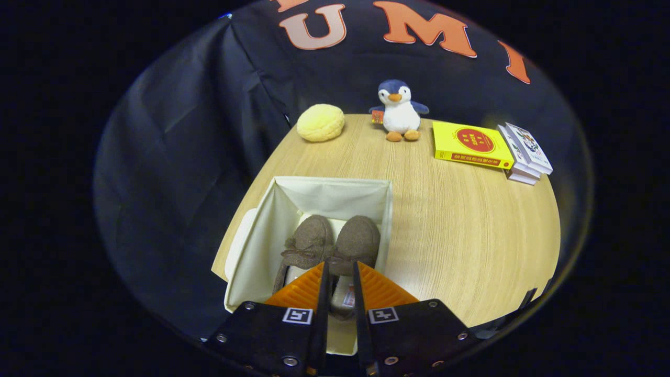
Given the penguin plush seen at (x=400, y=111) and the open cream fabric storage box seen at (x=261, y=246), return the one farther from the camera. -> It's the penguin plush.
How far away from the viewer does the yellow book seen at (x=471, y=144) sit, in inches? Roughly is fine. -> 15 inches, roughly.
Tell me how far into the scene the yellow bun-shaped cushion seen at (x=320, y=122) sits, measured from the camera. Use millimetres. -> It's roughly 510 millimetres from the lens.
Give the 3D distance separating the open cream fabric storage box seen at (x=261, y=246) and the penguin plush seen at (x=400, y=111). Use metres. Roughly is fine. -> roughly 0.54 metres
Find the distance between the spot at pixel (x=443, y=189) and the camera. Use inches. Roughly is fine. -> Its depth is about 15 inches.
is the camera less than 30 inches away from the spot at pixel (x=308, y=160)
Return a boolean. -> True
